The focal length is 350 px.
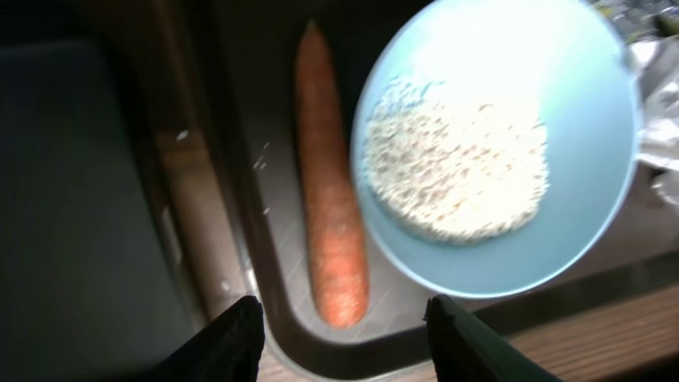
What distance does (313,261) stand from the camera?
15.6cm

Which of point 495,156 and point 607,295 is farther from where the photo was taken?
point 607,295

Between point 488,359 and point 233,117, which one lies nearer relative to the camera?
point 488,359

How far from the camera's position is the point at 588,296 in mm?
201

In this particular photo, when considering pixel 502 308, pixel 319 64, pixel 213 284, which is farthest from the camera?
pixel 502 308

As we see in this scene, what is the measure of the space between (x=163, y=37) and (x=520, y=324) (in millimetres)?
230

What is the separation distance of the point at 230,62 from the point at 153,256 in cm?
9.6

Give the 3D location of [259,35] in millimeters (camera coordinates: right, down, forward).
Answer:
(-36, -68, 150)

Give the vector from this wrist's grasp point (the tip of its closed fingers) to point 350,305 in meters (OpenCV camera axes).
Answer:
(0.005, 0.018, 0.062)

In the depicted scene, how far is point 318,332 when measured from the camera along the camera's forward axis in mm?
183

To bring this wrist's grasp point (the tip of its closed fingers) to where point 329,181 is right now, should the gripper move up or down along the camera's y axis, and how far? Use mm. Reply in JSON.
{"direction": "up", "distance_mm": 38}

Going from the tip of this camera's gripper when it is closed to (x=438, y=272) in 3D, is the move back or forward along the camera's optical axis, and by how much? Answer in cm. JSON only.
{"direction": "forward", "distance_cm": 5.2}

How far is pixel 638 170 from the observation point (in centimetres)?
20.1

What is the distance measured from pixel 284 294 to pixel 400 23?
0.143 m

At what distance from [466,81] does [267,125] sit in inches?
3.75

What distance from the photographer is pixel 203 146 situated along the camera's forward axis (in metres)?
0.156

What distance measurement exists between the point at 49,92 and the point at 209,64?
65 mm

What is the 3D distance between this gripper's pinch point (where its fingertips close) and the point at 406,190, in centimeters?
7.9

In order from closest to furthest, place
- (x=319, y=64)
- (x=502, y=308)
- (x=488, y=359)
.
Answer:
(x=488, y=359) < (x=319, y=64) < (x=502, y=308)

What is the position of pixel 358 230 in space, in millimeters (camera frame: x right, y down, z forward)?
(7, 17, 154)

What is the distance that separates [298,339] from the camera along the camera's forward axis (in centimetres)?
17.8

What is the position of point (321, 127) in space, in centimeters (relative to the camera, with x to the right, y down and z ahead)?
(-0.9, -2.7, 14.7)

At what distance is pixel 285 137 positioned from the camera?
161 millimetres

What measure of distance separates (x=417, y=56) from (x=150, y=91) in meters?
0.118

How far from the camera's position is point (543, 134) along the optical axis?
0.158 m

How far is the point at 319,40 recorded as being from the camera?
0.479ft

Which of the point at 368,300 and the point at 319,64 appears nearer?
the point at 319,64
